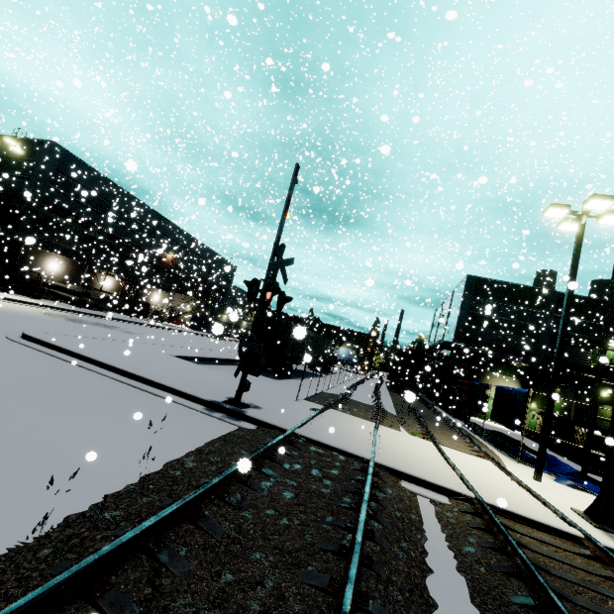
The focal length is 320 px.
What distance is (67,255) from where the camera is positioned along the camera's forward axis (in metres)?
33.9

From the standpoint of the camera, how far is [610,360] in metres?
29.1

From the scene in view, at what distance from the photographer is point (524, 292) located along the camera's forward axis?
113 ft

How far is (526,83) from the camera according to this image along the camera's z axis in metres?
4.05

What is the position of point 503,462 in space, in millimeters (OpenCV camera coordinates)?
(8054, 6402, 13044)

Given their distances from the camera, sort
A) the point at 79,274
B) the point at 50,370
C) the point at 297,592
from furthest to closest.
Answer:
the point at 79,274
the point at 50,370
the point at 297,592

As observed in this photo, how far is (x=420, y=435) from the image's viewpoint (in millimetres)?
13553

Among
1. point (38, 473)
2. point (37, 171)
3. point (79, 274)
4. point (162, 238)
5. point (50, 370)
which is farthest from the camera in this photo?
point (162, 238)

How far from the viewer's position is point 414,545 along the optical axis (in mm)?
4896

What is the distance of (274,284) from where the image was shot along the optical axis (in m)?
9.73

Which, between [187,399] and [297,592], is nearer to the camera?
[297,592]

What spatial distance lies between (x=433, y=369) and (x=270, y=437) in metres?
44.5

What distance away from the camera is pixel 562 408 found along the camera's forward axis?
26.5 metres

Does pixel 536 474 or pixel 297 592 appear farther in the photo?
pixel 536 474

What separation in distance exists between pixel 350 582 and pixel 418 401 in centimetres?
3055

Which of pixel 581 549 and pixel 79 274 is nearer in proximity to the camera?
pixel 581 549

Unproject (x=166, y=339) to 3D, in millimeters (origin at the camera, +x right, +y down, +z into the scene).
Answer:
(-11463, 2655, 25901)

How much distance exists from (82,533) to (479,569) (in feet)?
17.3

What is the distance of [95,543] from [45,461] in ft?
6.63

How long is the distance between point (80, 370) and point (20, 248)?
30.8 metres

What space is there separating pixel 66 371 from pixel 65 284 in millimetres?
33987

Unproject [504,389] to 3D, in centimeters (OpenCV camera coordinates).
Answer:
(1039, 436, 1673)

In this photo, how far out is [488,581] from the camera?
443 centimetres
